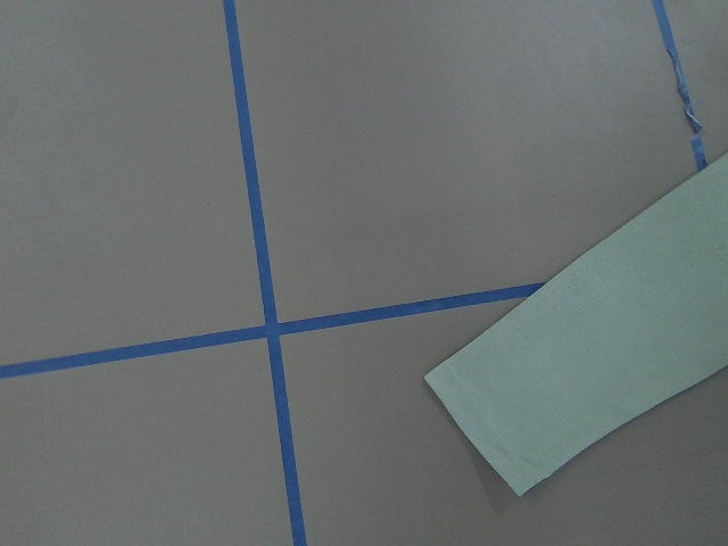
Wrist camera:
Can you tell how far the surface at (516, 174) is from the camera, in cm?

about 47 centimeters

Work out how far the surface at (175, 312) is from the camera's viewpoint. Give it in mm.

about 430 millimeters

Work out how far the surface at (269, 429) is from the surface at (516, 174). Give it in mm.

about 301 millimeters

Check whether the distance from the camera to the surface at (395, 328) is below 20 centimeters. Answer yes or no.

no

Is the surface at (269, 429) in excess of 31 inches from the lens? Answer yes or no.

no

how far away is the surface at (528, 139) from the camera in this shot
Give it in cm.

about 47 centimeters

